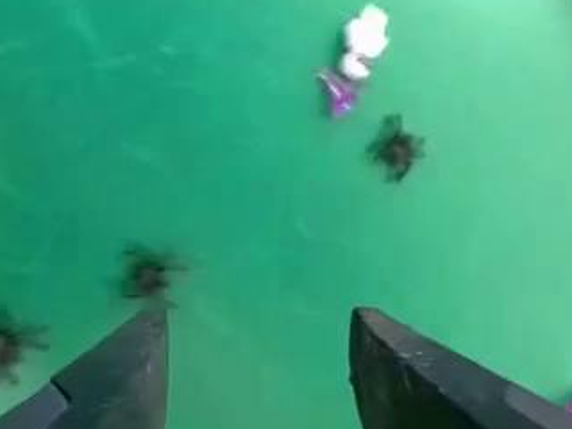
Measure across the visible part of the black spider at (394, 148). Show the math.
Real size ≈ 2.3 cm
Edge pixels: (381, 135), (412, 165)
Apparent size = √((412 - 381)² + (165 - 135)²) = 43 px
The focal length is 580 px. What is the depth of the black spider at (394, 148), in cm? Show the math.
Distance from the camera = focal length · real size / apparent size = 580 · 2.3 / 43 = 31.0 cm
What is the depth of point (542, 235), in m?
0.33
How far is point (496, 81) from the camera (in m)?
0.32
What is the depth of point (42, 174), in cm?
24.5
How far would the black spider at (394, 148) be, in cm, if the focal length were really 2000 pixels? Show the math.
Distance from the camera = focal length · real size / apparent size = 2000 · 2.3 / 43 = 107.0 cm
